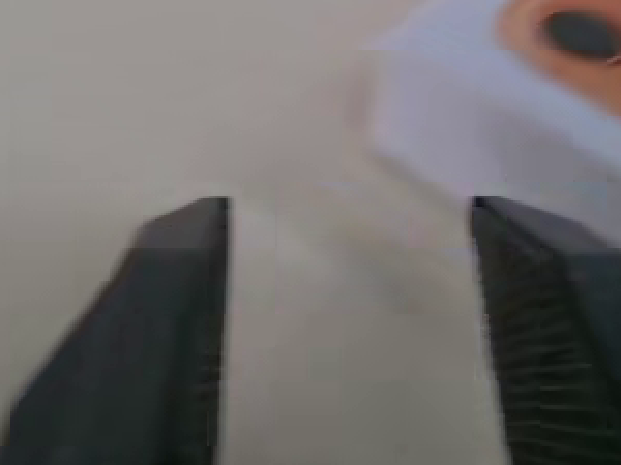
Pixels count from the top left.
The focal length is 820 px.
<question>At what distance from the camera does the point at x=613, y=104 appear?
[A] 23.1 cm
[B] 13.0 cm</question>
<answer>B</answer>
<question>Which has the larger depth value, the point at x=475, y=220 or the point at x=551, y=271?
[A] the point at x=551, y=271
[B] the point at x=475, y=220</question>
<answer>B</answer>
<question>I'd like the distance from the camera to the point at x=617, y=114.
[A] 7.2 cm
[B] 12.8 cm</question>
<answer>B</answer>
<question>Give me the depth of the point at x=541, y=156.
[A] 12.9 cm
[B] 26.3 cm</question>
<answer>A</answer>
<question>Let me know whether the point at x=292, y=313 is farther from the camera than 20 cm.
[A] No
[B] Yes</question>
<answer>A</answer>
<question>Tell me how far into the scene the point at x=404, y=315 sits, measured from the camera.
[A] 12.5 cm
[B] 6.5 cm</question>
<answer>A</answer>
